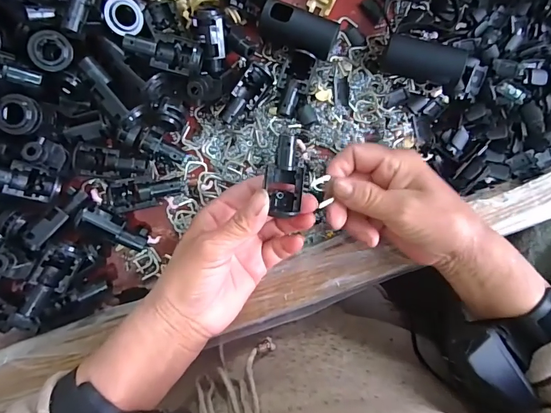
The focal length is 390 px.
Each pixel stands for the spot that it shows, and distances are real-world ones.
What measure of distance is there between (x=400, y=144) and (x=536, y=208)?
129mm

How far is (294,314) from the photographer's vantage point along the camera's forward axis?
32.3 centimetres

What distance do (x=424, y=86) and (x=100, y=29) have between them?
0.260 m

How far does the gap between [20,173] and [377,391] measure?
1.005ft

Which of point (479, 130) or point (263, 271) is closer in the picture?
point (263, 271)

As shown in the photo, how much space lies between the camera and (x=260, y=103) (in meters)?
0.316

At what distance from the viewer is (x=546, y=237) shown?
0.402 m

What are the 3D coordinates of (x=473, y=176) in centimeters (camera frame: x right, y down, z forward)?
(16.7, -2.6, 32.5)

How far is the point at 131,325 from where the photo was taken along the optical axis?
25.3 cm

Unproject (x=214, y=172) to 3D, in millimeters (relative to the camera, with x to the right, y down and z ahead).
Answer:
(-50, -30, 323)

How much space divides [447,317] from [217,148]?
0.287 m

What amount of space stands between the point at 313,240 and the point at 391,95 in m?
0.140

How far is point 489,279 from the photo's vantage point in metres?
0.267

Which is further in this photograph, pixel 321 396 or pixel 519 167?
pixel 519 167

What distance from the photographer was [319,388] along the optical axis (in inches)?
11.19

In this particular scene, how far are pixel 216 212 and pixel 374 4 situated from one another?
228 mm

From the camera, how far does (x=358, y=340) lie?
353 mm

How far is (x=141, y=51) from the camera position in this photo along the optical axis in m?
0.268

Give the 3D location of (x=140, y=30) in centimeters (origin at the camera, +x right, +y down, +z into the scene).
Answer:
(-9.9, -13.0, 27.9)

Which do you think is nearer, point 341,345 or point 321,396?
point 321,396

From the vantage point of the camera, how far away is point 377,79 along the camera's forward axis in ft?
1.060
